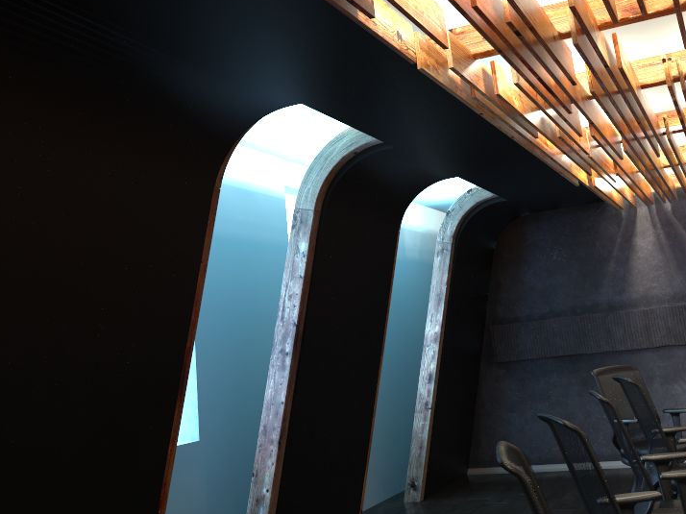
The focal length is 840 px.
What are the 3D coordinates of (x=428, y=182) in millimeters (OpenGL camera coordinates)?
(775, 680, -7658)

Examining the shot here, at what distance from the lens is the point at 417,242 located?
11.9m

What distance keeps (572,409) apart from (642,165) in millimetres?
3756

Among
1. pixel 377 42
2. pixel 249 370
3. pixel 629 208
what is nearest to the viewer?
pixel 377 42

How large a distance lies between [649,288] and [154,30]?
791cm

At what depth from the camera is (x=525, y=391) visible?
10.6 meters

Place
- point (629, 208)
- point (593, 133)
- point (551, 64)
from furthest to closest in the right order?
point (629, 208) > point (593, 133) > point (551, 64)

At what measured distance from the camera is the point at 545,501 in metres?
3.02

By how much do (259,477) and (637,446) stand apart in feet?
10.5

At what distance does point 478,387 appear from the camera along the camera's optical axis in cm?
1089

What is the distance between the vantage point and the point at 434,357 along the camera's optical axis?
943 cm

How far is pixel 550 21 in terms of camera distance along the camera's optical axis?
415cm

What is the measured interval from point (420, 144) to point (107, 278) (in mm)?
2717

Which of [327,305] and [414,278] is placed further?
[414,278]

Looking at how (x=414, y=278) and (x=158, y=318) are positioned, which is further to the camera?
(x=414, y=278)

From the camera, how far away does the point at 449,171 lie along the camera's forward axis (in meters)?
7.40

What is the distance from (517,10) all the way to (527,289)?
24.7 feet

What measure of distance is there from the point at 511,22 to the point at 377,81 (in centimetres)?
120

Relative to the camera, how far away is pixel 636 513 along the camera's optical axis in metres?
4.74

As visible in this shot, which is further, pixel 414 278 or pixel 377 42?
pixel 414 278

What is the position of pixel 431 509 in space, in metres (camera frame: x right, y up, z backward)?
(0.89, -2.48, -8.88)

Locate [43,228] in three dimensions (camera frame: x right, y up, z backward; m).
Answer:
(-1.40, 0.14, -4.04)

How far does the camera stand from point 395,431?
1029 cm
